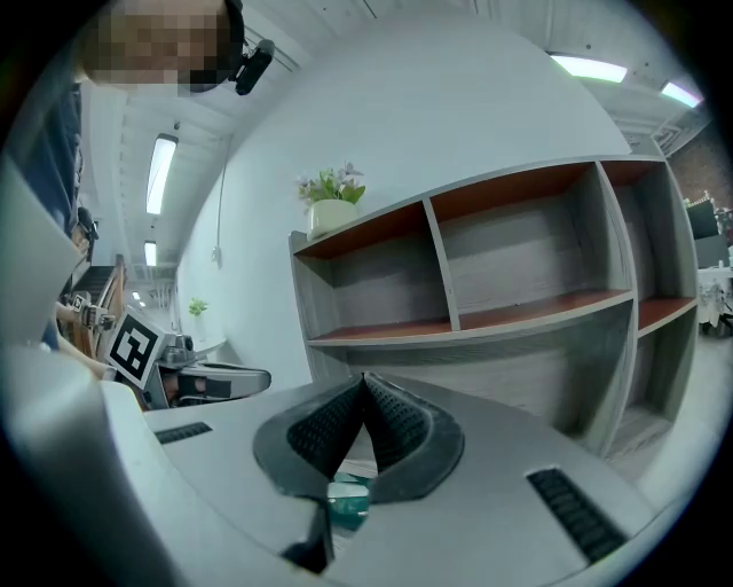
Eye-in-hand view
Along the viewing direction, how far away is the wooden shelf seen at (520, 323)? Tell me briefly.
Depth: 186 mm.

Need the closer of pixel (219, 205) and pixel (464, 317) to the camera. Tell me briefly.
Looks like pixel (464, 317).

From where the camera sits, does pixel (233, 397) lie nearer than pixel (406, 271)?
Yes.

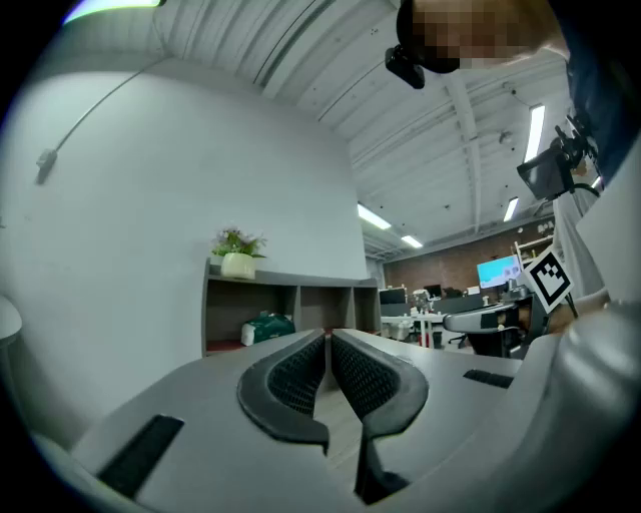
Along the viewing direction, how far away is the small green pack seen at (263, 328)? Tell me briefly.
Depth: 423 mm.

Need the closer of pixel (384, 195) and pixel (263, 138) to the camera. Tell me briefly.
Looks like pixel (263, 138).

From where the camera sits, does pixel (251, 255) lie nearer than pixel (409, 328)?
Yes.

